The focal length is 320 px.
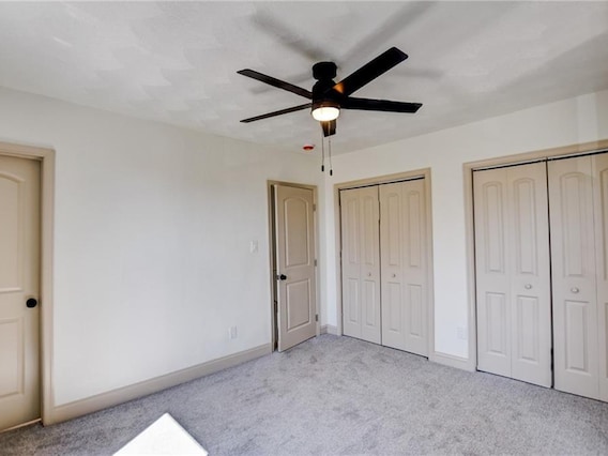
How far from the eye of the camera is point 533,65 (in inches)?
87.2

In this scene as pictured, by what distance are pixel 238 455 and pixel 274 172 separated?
2903mm

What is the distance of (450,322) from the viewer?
3.50 metres

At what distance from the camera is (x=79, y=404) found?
247 cm

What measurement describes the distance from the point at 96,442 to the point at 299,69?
9.50 ft

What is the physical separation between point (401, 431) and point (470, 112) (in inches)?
109

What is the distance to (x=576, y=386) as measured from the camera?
283 centimetres

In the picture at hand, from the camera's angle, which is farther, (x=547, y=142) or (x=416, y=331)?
(x=416, y=331)

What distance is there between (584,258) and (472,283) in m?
0.90

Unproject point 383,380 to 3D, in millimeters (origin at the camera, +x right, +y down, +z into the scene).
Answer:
(763, 1471, 3127)

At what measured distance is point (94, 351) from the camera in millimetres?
2565

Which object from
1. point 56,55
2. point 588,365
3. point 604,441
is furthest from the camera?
point 588,365

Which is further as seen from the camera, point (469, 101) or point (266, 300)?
point (266, 300)

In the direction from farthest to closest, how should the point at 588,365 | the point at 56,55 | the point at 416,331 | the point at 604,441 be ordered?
the point at 416,331
the point at 588,365
the point at 604,441
the point at 56,55

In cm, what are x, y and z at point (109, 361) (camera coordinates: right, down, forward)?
(-164, 112, 264)

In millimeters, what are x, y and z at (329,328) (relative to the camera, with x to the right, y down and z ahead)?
(351, 1424, 4580)

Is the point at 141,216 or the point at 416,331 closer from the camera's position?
the point at 141,216

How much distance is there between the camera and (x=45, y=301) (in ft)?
7.72

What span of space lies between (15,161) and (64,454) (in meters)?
2.10

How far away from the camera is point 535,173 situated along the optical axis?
119 inches

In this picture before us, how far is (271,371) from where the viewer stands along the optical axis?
3.31 metres

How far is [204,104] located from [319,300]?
116 inches

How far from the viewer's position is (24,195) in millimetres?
2363
